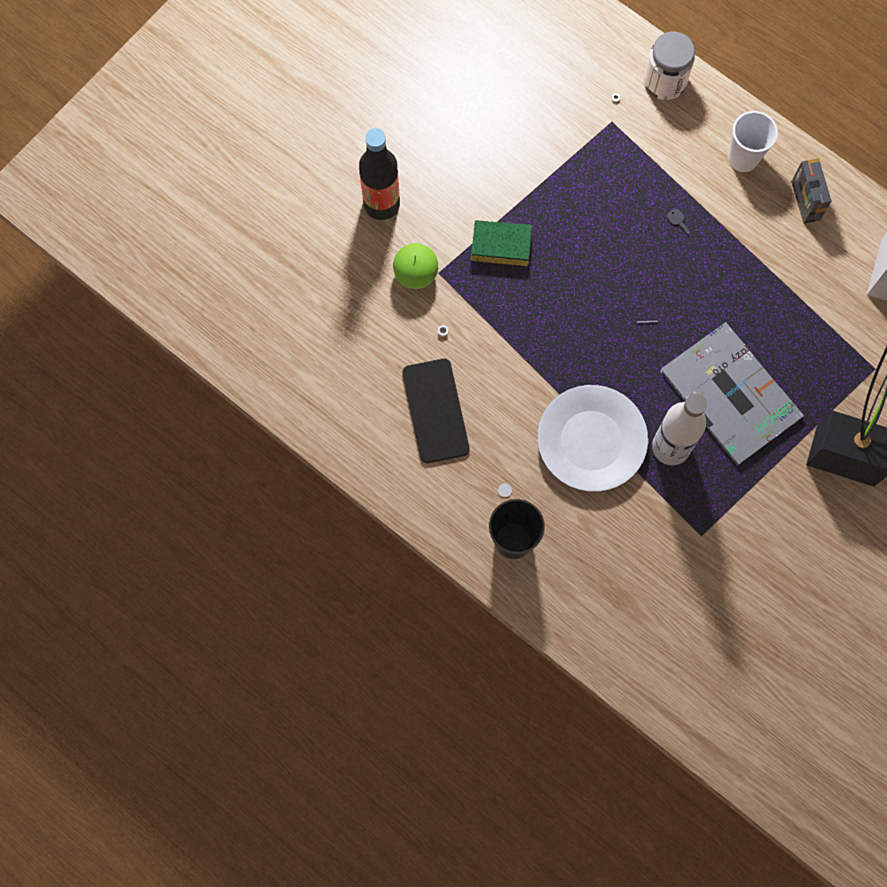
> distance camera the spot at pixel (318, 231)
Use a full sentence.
Seen from the camera, the spot at pixel (318, 231) lies at a depth of 2.37 m.
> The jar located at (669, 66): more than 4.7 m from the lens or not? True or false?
False
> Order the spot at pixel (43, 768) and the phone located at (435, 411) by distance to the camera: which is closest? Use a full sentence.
Between the spot at pixel (43, 768) and the phone located at (435, 411), the lens is nearest to the phone located at (435, 411).
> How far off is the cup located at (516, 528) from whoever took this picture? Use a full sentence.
In camera coordinates, the cup located at (516, 528) has a depth of 2.23 m.
